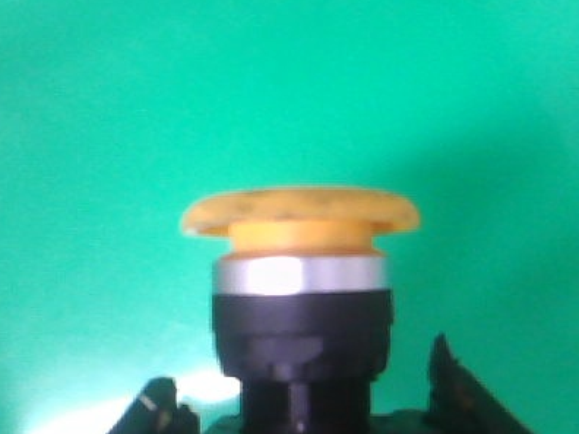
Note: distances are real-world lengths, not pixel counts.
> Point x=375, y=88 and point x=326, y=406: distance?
About 13.3 cm.
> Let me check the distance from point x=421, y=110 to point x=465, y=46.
About 2.3 cm.
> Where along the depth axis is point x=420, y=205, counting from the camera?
About 20.4 cm.
